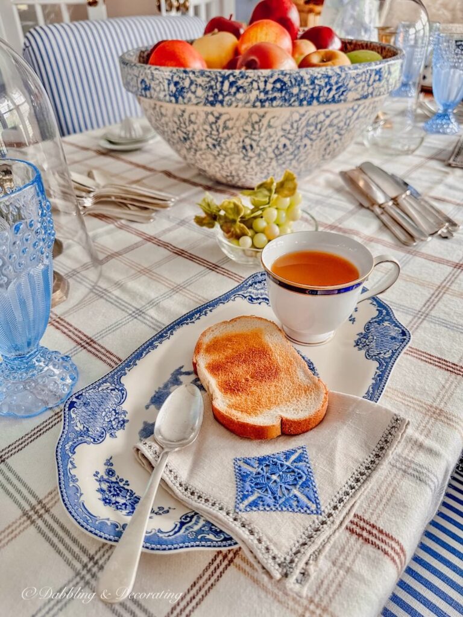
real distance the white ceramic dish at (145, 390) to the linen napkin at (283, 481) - 0.132 m.
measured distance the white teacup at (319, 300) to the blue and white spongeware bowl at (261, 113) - 0.277 m.
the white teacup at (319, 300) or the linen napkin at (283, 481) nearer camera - The linen napkin.
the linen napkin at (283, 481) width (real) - 0.141 m.
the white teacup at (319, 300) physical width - 0.083 m.
